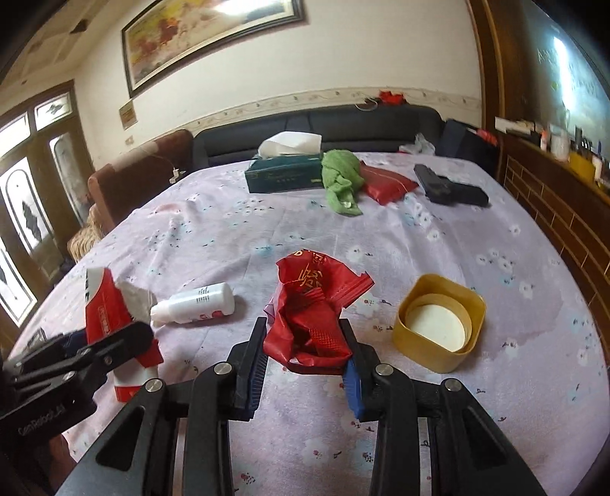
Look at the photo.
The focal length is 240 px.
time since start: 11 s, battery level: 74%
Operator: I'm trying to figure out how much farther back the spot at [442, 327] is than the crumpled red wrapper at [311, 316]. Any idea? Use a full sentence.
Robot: The spot at [442, 327] is more remote from the camera than the crumpled red wrapper at [311, 316] by 2.2 inches.
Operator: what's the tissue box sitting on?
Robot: the tissue box is on the flowered tablecloth.
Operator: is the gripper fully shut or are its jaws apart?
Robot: the gripper is open, with its jaws apart.
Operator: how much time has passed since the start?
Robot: 11 s
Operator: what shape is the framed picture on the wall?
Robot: a long rectangle
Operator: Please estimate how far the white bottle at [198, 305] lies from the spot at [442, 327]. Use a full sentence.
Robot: In the real scene, the white bottle at [198, 305] and the spot at [442, 327] are separated by 8.3 inches, point to point.
